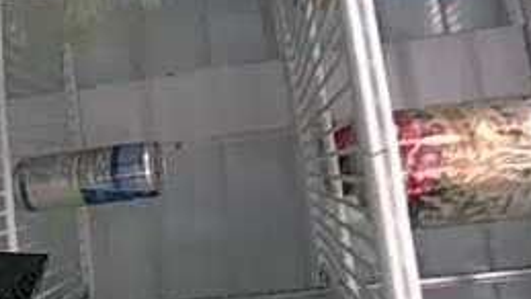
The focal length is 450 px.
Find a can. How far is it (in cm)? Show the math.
Pixel: (105, 175)
Endpoints: (14, 187), (165, 167)
Size in the image = √((165 - 14)² + (187 - 167)²) = 152 px
Physical size ≈ 13.7 cm
Depth = focal length · physical size / size in the image = 450 · 13.7 / 152 = 40.6 cm
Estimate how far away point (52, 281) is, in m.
0.500
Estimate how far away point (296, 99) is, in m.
0.527
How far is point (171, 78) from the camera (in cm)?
56.3
